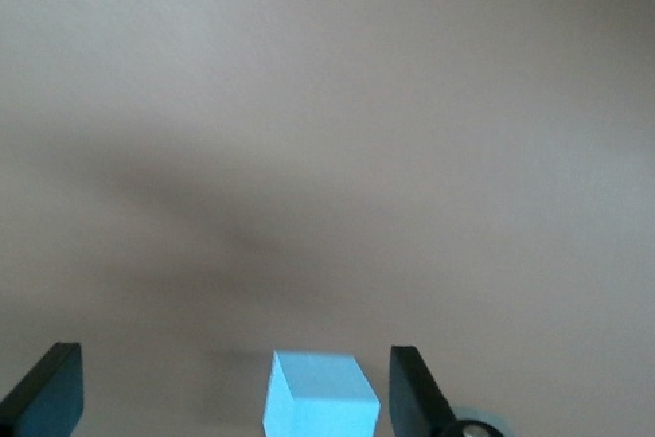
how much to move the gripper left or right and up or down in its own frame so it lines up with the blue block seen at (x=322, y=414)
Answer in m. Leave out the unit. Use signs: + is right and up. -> [0.035, -0.069]
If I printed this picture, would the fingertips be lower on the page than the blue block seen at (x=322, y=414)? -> no
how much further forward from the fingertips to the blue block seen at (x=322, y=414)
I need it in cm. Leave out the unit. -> 8.0
